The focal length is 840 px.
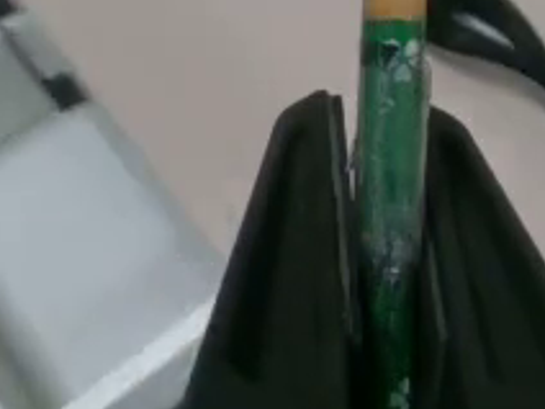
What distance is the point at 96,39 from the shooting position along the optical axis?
375mm

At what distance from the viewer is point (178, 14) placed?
38.1 centimetres

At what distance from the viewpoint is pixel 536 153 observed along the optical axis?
0.359 metres

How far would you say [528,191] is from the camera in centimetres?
35.2

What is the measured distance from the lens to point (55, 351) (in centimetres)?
72.5

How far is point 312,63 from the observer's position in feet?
1.223

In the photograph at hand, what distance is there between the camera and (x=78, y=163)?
79.1 cm

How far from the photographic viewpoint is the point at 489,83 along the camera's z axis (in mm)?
372
